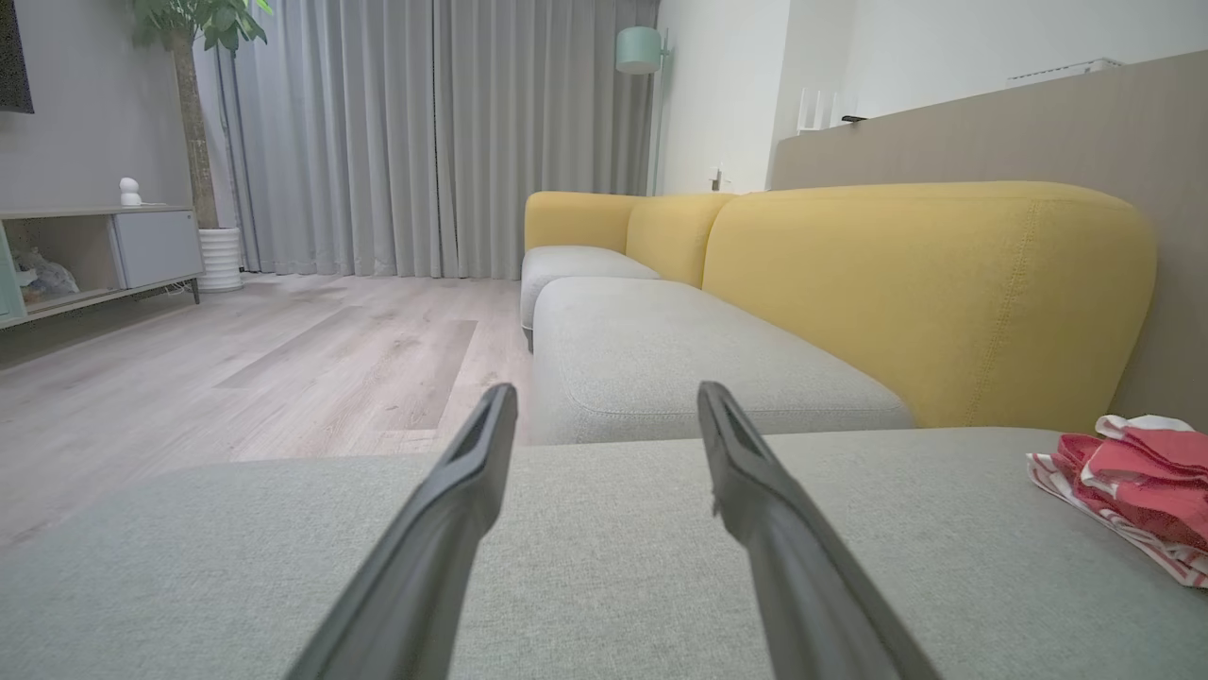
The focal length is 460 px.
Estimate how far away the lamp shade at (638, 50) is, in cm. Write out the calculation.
Actual size ≈ 28.7 cm
Edge pixels: (615, 50), (662, 50)
Size in pixels = 662 - 615 = 47 px
Distance = focal length × actual size / size in pixels = 460 × 28.7 / 47 = 280.9 cm
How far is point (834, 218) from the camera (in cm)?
99.7
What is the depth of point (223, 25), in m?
2.178
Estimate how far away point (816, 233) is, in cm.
104.7
